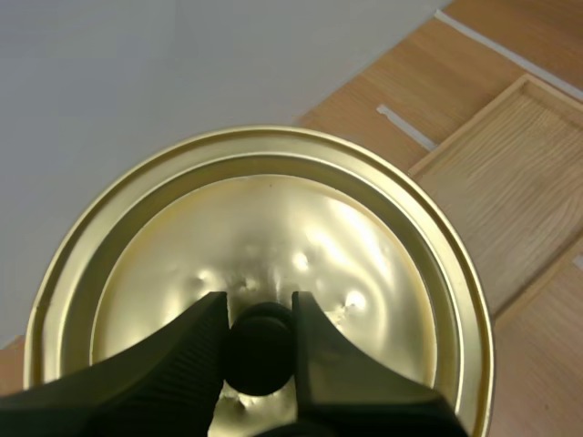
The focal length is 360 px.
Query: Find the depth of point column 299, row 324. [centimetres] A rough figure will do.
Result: 9 cm
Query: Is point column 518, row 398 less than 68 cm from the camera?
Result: Yes
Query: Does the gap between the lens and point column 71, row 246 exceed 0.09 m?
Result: Yes
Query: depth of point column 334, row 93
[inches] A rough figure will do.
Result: 17 in
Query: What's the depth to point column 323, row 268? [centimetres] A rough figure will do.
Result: 15 cm
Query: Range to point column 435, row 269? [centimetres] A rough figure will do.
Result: 14 cm
